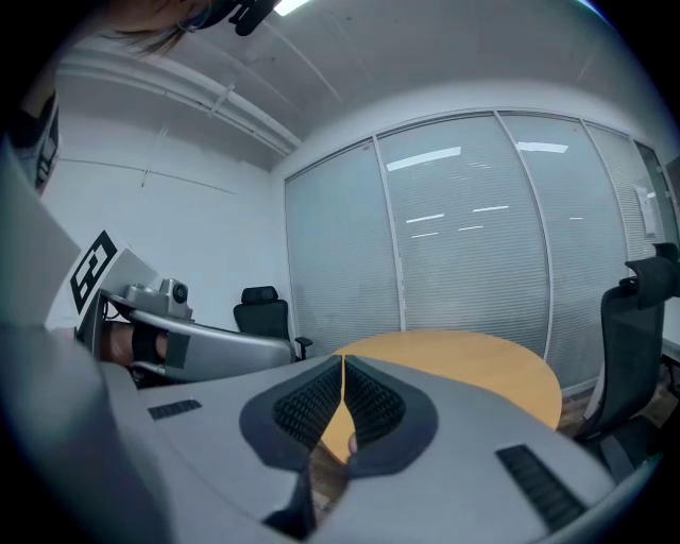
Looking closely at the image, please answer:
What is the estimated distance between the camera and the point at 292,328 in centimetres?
159.7

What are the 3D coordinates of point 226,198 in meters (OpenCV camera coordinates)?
(-1.125, -0.754, 1.269)

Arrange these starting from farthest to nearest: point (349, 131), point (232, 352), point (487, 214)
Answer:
point (349, 131), point (487, 214), point (232, 352)

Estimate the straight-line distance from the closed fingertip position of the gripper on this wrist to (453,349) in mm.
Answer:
852

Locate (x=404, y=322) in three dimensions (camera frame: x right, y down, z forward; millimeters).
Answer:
(448, 341, 1107)

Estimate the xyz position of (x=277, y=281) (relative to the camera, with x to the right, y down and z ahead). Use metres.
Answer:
(-0.699, 0.057, 1.652)

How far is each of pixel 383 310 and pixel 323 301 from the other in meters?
0.54

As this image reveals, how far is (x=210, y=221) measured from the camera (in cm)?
115.0

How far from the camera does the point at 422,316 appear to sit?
1055 mm

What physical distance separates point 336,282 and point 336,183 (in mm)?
882

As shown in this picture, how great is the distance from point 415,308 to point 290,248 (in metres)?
1.28

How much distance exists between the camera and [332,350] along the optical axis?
1413 millimetres

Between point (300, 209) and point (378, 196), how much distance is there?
2.599 feet

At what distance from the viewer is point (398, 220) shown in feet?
3.61

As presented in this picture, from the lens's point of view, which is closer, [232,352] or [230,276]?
[232,352]

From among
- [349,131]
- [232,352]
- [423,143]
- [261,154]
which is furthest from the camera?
[261,154]

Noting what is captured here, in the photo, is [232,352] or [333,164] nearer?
[232,352]

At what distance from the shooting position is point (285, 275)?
1.60 meters

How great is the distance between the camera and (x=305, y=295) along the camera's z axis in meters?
1.52

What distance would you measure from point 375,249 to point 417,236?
12.42 inches

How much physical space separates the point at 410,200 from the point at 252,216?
1520 mm

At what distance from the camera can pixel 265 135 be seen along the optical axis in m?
1.24

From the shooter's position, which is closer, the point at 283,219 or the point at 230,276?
the point at 230,276

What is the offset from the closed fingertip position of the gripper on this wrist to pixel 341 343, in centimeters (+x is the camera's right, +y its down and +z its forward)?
(-0.5, 55.2, 125.9)

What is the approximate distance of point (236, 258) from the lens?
53.40 inches

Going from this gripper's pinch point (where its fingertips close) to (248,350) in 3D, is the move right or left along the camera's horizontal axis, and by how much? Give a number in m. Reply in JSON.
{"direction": "left", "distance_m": 0.052}

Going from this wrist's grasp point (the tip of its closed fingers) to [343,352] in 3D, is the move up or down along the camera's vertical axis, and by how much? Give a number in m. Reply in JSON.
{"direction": "down", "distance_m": 0.373}
